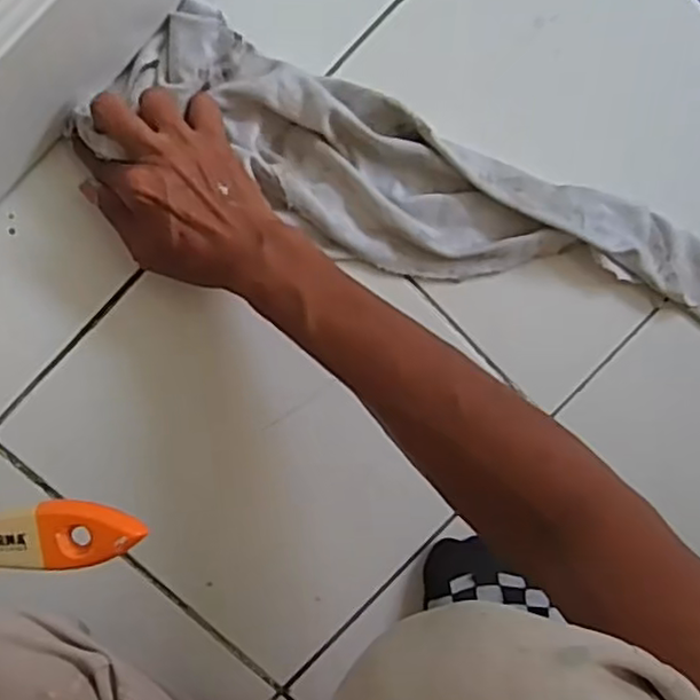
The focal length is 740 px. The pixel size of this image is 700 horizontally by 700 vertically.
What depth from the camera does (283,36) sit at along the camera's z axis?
0.55m

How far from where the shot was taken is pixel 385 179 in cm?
55.5

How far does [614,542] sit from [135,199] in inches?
13.70

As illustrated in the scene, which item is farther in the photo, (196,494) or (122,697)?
(196,494)

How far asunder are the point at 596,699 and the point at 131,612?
1.428 feet

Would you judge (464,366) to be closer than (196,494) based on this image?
Yes

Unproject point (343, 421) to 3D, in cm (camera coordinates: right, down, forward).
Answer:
(-0.5, 5.6, 56.2)

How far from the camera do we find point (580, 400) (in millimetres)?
585

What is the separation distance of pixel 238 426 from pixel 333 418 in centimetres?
7.5

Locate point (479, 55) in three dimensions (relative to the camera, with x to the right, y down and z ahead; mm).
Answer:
(95, -212, 580)

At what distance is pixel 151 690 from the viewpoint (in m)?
0.47

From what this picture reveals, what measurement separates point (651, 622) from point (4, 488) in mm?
444

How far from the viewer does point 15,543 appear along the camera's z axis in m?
0.27

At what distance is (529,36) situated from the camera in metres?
0.58

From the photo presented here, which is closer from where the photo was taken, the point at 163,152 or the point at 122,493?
the point at 163,152

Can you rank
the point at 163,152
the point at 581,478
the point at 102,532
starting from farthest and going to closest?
1. the point at 163,152
2. the point at 581,478
3. the point at 102,532

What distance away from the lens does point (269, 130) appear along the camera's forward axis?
550mm

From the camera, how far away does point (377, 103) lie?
0.55m

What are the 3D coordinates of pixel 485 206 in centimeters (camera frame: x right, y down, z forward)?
(9.8, -10.1, 55.7)

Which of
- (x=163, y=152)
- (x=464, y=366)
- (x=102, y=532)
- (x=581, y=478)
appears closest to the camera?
(x=102, y=532)

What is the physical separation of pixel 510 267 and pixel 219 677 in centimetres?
38.5

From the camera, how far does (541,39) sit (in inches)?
23.00

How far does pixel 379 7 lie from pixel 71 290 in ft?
0.98
